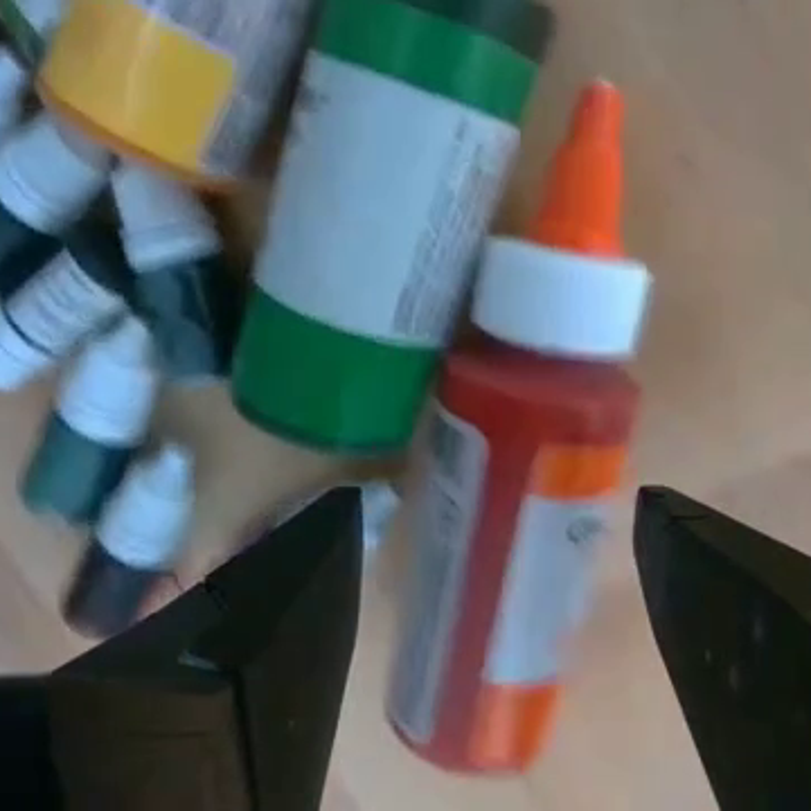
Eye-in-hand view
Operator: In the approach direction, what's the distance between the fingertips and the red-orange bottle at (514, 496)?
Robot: approx. 8 millimeters
